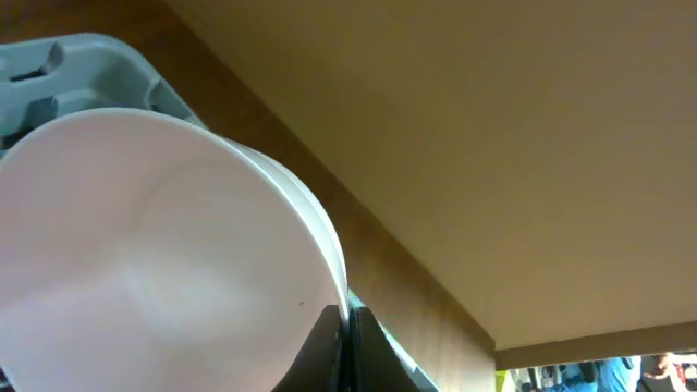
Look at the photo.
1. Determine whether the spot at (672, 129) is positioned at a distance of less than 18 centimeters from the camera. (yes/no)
No
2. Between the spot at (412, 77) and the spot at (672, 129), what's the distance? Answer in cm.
Roughly 24.9 centimeters.
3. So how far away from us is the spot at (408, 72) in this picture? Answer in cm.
Depth: 37.8 centimeters.
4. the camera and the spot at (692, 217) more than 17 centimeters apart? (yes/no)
Yes
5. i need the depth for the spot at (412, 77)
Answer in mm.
380 millimeters from the camera.
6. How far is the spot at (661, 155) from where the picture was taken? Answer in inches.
Maybe 13.6 inches.
